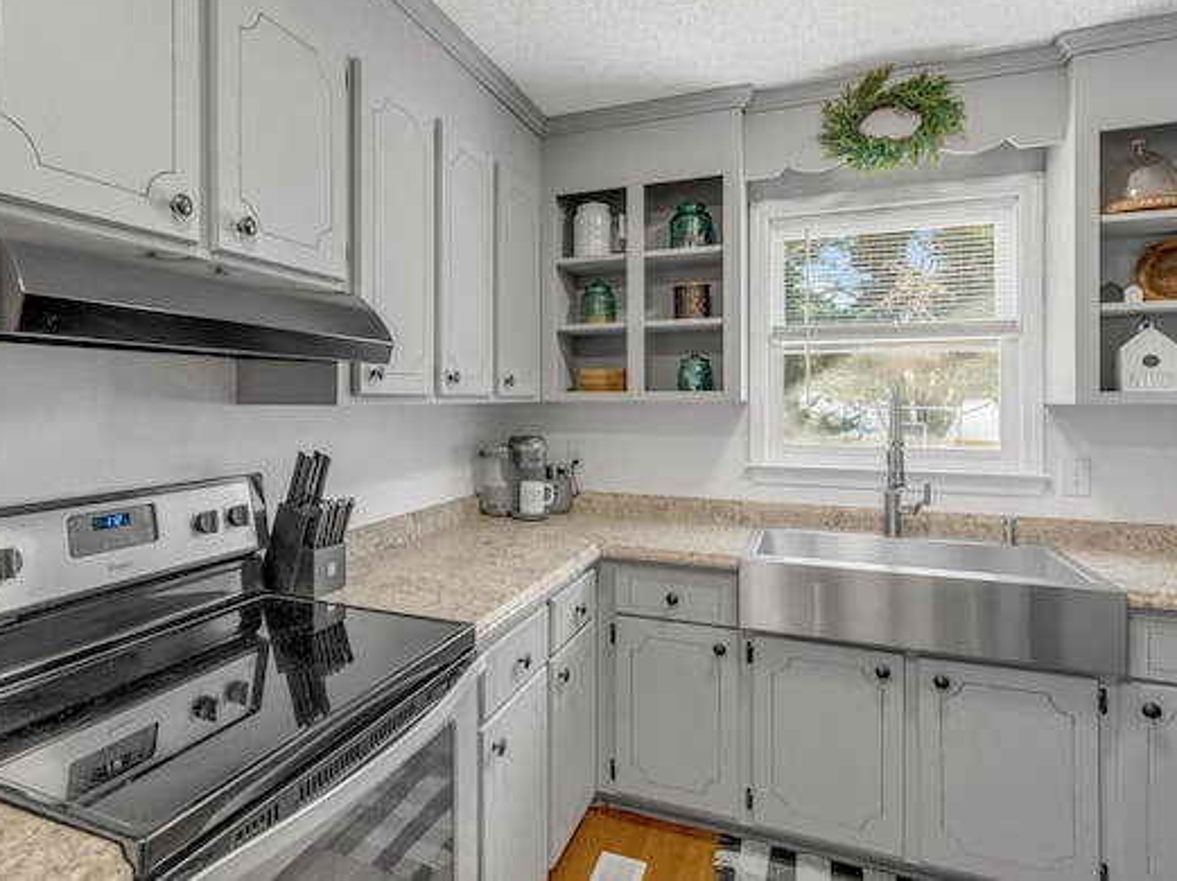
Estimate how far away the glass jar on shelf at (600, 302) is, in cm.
272.9
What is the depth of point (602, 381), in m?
2.711
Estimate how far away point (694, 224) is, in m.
2.609
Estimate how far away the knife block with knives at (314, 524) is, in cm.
160.0
